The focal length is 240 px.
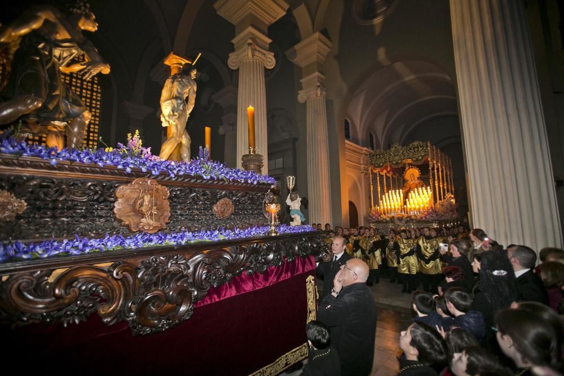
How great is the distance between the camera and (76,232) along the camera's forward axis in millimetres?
2002

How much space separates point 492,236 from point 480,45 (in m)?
3.44

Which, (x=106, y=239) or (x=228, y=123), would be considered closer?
(x=106, y=239)

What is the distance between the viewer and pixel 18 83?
2225mm

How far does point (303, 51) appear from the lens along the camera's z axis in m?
11.0

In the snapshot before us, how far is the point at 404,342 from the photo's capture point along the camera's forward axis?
174cm

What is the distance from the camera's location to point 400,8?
959 centimetres

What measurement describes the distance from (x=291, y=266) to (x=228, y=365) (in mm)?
1374

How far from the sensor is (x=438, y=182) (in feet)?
55.9

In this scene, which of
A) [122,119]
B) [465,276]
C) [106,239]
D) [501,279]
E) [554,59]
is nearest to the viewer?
[106,239]

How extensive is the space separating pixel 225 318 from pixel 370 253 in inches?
236

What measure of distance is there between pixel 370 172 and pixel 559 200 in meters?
8.74

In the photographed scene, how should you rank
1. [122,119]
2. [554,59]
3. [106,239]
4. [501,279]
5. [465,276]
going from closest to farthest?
[106,239], [501,279], [465,276], [554,59], [122,119]

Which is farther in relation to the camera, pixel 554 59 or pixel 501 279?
pixel 554 59

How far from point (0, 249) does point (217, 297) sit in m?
1.67

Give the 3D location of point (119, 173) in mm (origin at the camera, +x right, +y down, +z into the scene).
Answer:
(-1528, -132, 2260)

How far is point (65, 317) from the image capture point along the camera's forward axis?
1.51 meters

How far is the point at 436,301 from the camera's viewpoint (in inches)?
109

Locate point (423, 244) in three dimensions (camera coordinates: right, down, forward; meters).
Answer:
(3.83, 1.54, 6.52)

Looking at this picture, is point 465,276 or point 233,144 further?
point 233,144

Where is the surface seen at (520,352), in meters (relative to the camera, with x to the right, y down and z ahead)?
(1.24, 0.86, 1.25)

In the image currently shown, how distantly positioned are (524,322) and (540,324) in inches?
2.4

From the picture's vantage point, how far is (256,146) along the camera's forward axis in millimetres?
6676
